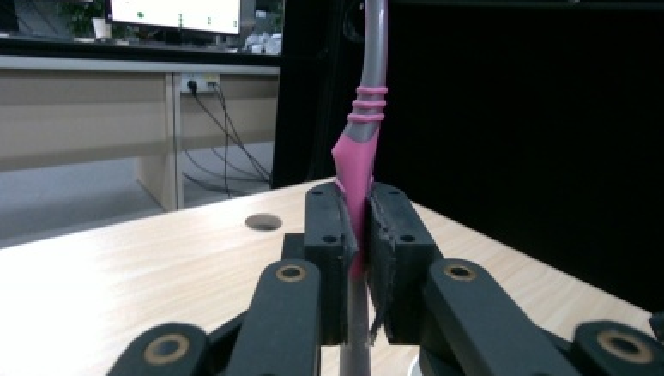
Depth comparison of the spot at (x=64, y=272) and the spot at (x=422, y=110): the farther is the spot at (x=422, y=110).
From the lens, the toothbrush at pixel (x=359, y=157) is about 4.1 in away.
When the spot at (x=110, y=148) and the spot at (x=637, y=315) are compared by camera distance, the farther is the spot at (x=110, y=148).
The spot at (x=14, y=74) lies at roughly 45.4 in from the camera.
